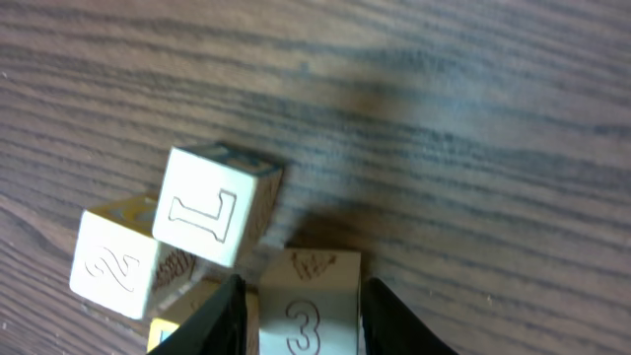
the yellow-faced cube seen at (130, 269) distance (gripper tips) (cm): 6
